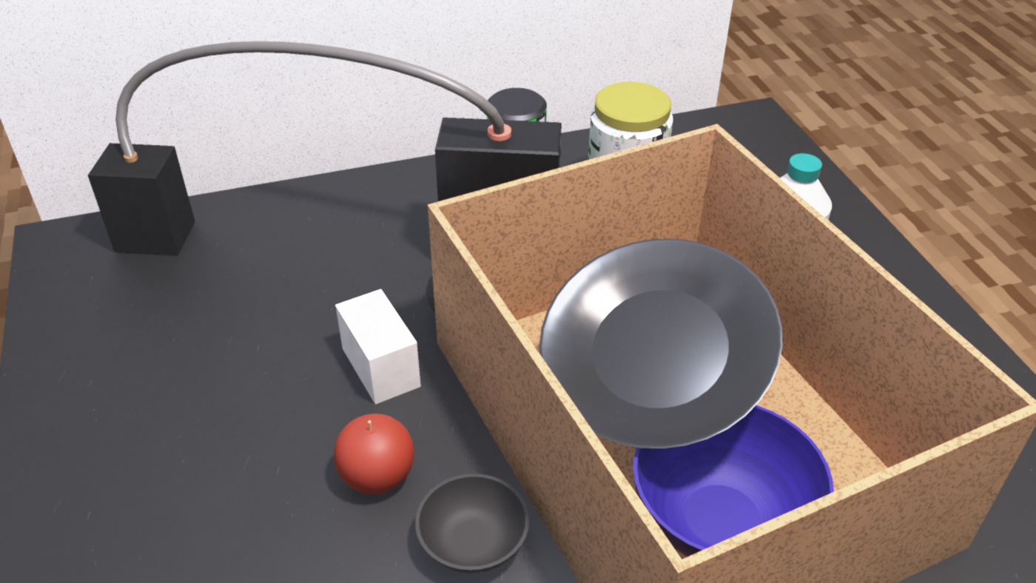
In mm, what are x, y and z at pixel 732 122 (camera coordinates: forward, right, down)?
(1268, 276, -217)

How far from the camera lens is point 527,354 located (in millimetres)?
727

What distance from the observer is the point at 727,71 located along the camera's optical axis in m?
2.885

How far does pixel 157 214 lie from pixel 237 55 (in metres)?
0.287

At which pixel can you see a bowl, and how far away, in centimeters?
(730,480), 83.8 centimeters

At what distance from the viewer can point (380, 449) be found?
0.799 m

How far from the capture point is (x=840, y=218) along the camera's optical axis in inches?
44.10

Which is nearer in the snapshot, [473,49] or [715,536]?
[715,536]

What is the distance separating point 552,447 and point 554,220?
26.3 cm

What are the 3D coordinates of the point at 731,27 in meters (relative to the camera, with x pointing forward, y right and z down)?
(3.085, 0.666, -0.823)

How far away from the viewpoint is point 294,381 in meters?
0.931

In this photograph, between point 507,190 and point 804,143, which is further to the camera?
point 804,143

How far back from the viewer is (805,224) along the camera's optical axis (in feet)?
2.826

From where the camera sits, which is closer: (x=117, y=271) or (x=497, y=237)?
(x=497, y=237)

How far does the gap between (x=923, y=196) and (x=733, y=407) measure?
1880 millimetres

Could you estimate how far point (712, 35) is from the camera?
1415 mm

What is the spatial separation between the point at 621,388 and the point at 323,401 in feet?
0.920

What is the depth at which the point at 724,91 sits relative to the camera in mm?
2802
